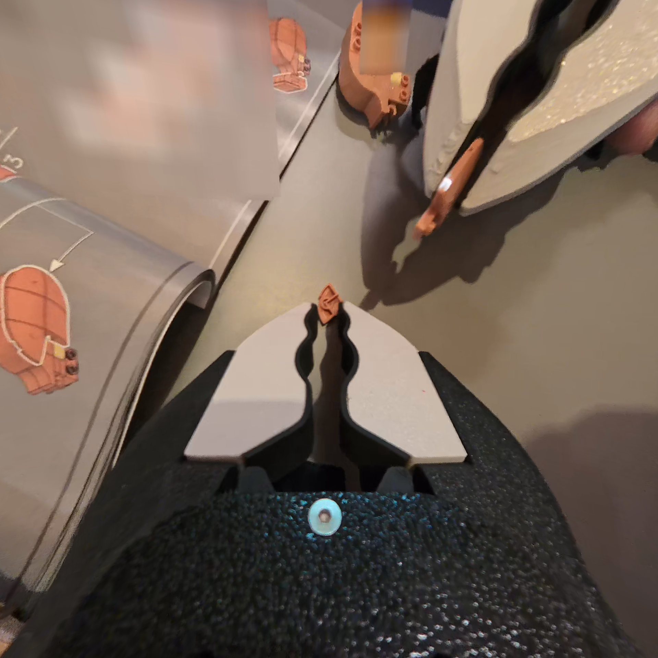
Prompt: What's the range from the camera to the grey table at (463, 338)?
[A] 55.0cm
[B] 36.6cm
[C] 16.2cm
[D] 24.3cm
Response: [C]

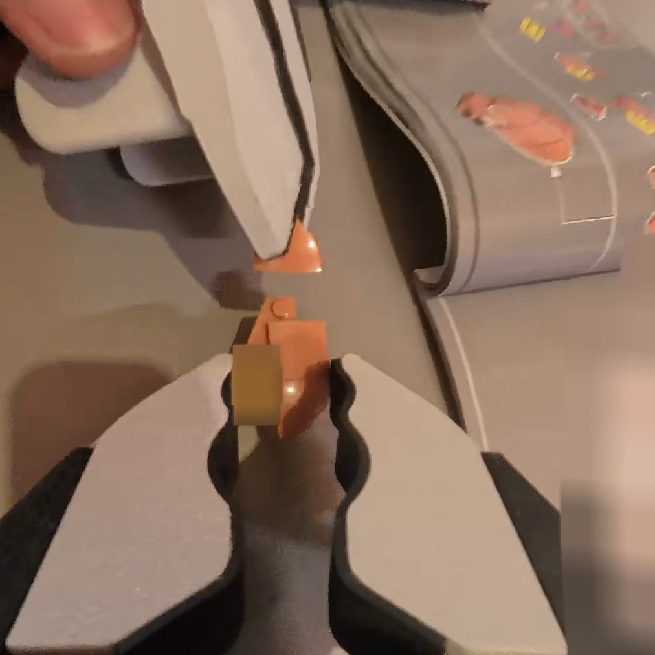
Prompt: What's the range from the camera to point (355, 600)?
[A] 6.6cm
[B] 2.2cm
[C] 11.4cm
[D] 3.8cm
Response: [A]

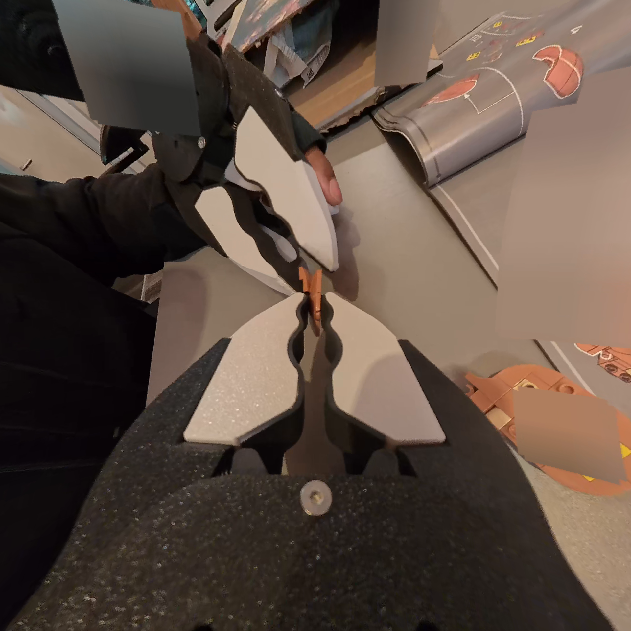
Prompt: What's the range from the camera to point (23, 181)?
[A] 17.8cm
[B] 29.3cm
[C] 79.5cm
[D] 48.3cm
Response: [B]

